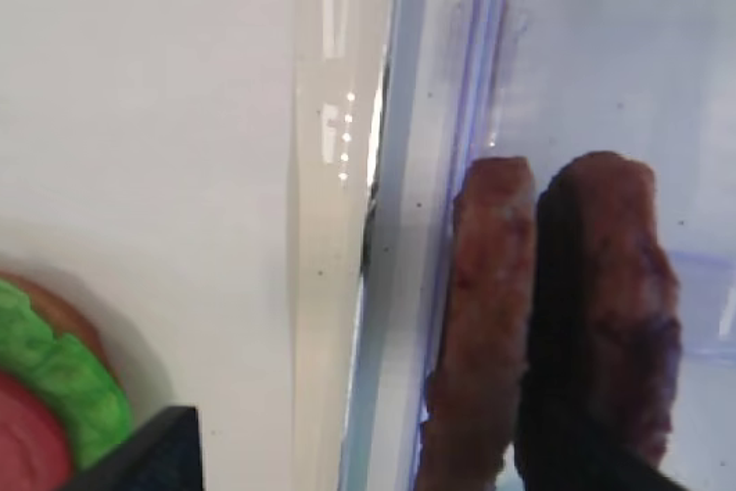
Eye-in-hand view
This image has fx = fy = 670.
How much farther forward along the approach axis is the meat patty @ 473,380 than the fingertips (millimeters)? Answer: Around 6 mm to go.
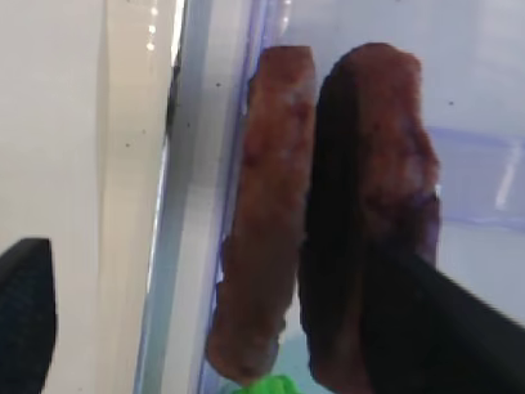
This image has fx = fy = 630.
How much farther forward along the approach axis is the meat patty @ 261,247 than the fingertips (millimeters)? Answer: Around 7 mm to go.
